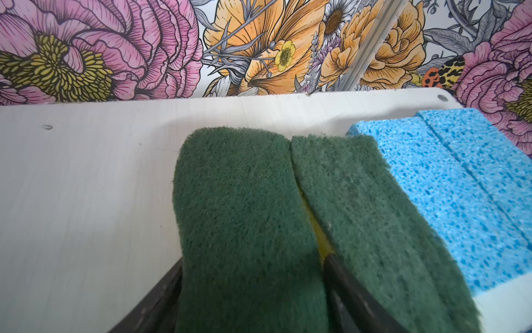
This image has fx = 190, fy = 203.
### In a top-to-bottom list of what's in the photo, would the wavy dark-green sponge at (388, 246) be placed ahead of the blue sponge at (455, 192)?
No

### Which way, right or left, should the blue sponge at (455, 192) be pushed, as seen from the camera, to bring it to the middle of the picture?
Left

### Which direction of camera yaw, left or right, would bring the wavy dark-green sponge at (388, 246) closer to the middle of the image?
Right

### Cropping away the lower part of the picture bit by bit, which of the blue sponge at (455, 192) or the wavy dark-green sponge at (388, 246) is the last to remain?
The blue sponge

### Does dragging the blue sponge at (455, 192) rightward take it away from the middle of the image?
Yes

